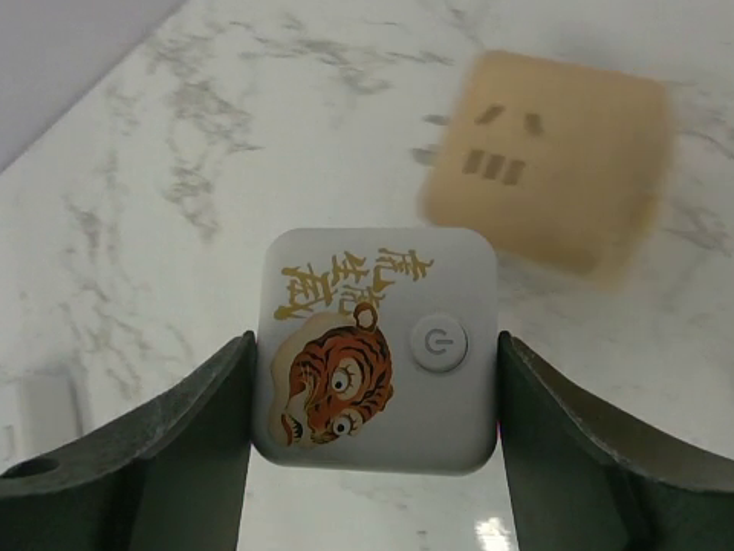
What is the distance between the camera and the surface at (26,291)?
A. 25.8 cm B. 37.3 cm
B. 37.3 cm
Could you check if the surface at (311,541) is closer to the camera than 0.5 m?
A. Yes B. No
A. Yes
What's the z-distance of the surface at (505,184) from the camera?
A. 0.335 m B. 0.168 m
B. 0.168 m
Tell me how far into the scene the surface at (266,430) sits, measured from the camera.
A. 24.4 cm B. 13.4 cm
B. 13.4 cm
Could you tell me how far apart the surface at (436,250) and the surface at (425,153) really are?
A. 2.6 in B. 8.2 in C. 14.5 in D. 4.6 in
D. 4.6 in
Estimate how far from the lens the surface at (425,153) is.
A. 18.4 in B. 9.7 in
B. 9.7 in
